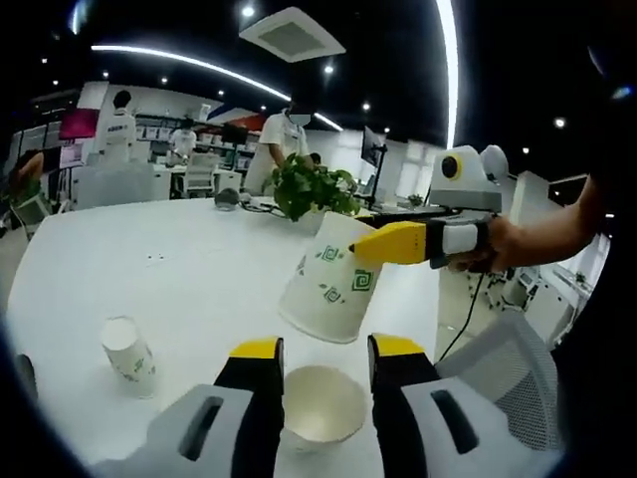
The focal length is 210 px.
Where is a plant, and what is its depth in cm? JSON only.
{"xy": [304, 188], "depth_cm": 71.1}
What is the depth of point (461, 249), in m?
0.130
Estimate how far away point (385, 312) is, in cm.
43.9
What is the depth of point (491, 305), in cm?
217.1
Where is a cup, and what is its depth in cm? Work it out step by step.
Location: (328, 293)
Opposite edges: (311, 336), (360, 222)
Apparent size = sqrt((360 - 311)^2 + (336 - 222)^2) = 124 px
True size: about 8.0 cm
Depth = focal length * true size / apparent size = 210 * 8.0 / 124 = 13.5 cm
